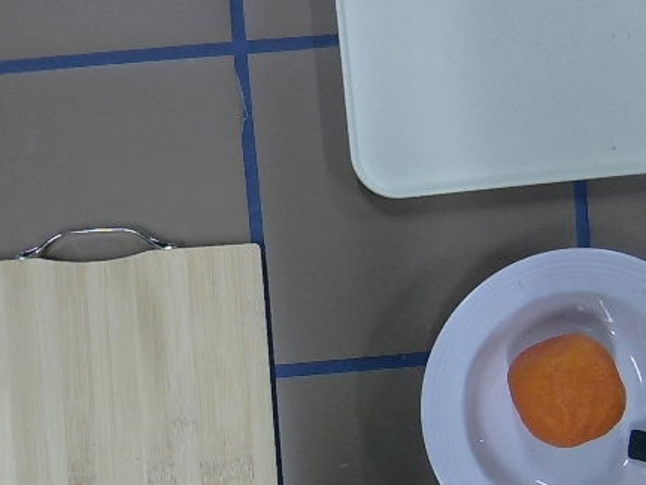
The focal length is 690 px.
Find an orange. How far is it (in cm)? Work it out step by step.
Pixel: (566, 387)
Endpoints: (547, 341), (587, 441)
Size in pixels = √((587 - 547)² + (441 - 341)²) = 108 px
Physical size ≈ 7.1 cm
Distance = focal length × physical size / size in pixels = 690 × 7.1 / 108 = 45.4 cm
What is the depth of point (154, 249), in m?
0.512
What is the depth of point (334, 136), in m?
0.512
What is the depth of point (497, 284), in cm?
48.2
